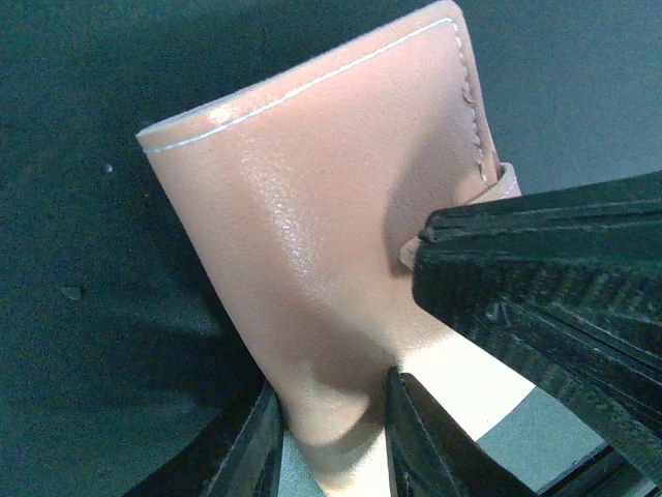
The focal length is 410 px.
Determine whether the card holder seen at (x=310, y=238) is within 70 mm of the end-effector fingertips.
yes
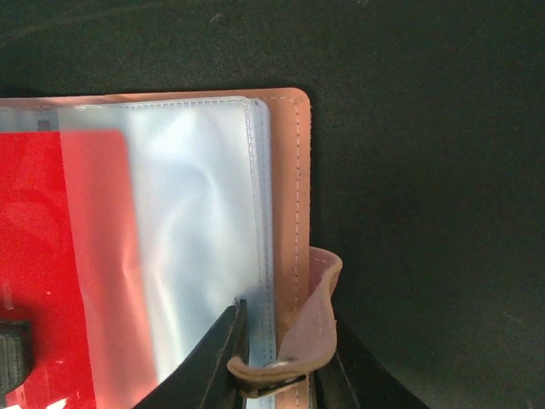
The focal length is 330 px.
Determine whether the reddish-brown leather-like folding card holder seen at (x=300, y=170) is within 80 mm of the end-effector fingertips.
yes
